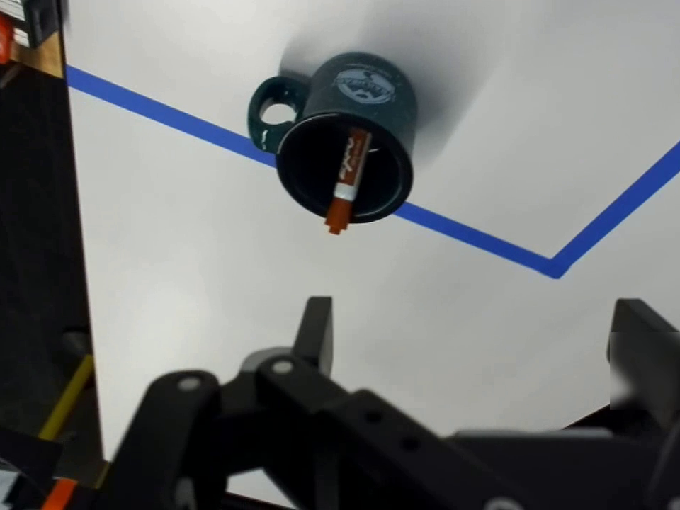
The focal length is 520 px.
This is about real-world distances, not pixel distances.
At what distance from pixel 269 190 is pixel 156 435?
1.505ft

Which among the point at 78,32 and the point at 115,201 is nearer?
the point at 78,32

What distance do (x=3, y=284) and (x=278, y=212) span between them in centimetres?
226.0

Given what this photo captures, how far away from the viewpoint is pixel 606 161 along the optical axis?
1.418 feet

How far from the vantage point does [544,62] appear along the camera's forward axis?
38.1cm

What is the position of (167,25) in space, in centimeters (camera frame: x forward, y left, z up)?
(42.0, 13.5, 18.1)

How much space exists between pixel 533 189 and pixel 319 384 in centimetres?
41.7

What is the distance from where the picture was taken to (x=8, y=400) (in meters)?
3.48

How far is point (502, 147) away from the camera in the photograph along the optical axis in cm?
44.7

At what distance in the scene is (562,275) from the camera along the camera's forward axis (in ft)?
1.79

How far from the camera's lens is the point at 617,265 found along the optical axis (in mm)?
520

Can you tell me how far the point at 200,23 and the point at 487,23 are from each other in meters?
0.22

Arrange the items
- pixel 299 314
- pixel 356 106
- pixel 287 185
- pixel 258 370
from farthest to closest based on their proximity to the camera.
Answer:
pixel 299 314, pixel 287 185, pixel 356 106, pixel 258 370

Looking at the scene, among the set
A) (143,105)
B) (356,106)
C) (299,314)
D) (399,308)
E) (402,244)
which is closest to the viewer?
(356,106)

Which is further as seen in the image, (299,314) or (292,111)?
(299,314)

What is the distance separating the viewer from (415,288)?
61.7 centimetres

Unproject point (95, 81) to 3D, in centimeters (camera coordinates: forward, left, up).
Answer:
(47.6, 21.5, 15.4)

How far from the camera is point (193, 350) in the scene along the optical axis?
2.788ft

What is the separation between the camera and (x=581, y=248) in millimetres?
512

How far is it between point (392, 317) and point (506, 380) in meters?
0.21

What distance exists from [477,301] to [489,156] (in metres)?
0.21

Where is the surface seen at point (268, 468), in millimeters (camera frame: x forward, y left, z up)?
(118, 16, -48)

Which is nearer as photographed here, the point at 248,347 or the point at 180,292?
the point at 180,292
